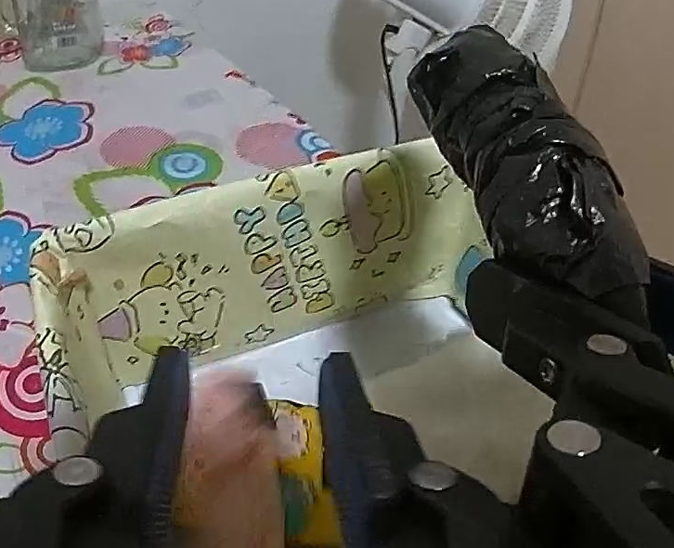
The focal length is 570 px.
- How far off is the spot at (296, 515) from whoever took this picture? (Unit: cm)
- Roughly 17.9cm.
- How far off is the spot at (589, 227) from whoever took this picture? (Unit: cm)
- Roughly 11.1cm.
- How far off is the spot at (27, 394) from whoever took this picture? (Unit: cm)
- Roughly 23.3cm.
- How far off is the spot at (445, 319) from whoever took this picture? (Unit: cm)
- Roughly 28.1cm.
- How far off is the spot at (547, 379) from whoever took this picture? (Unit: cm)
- Roughly 9.8cm.
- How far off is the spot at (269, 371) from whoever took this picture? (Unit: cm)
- Roughly 24.7cm.
